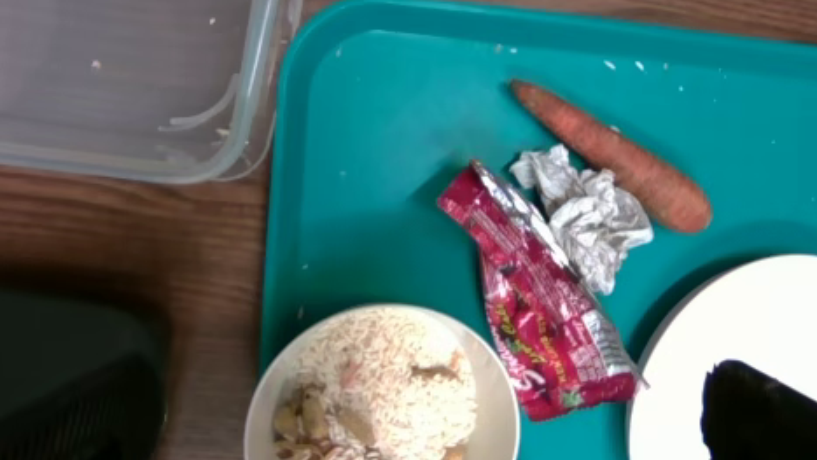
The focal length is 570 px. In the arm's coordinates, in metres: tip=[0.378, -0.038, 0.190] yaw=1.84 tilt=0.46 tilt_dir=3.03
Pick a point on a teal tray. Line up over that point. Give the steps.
Teal tray: at (796, 125)
Spot straight below the gripper: (363, 238)
Error right in the image ≈ 0.252 m
Error up in the image ≈ 0.063 m
Image right, in the arm's axes = (cos(yaw), sin(yaw)) = (cos(1.84), sin(1.84)) = (-0.266, 0.964)
Image up, in the arm's axes = (-sin(yaw), cos(yaw)) = (-0.964, -0.266)
Move = error right * image right + error up * image up = 0.252 * (-0.266, 0.964) + 0.063 * (-0.964, -0.266) = (-0.128, 0.226) m
Goal = tip + move = (0.378, -0.038) + (-0.128, 0.226) = (0.250, 0.188) m
Length of the move = sqrt((-0.128)^2 + 0.226^2) = 0.260 m
Already lined up (within 0.02 m)? 0.260 >= 0.02, so no
